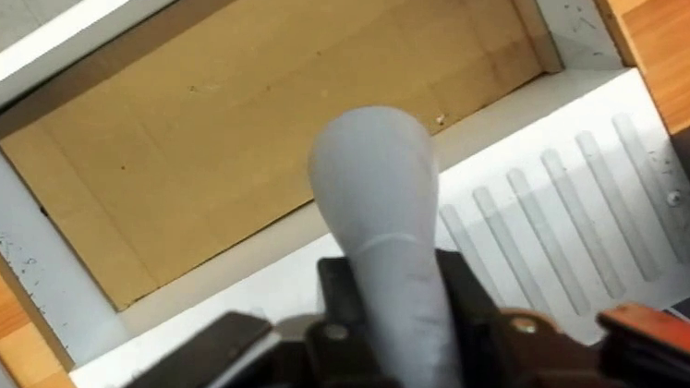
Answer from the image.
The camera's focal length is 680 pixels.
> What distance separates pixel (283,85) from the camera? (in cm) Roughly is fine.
42 cm
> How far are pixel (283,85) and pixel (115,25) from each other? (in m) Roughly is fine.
0.10 m
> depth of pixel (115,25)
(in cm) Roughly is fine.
37 cm
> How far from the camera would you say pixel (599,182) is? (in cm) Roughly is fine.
34 cm
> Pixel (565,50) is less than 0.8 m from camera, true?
yes
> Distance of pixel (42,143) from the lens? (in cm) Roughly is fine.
41 cm
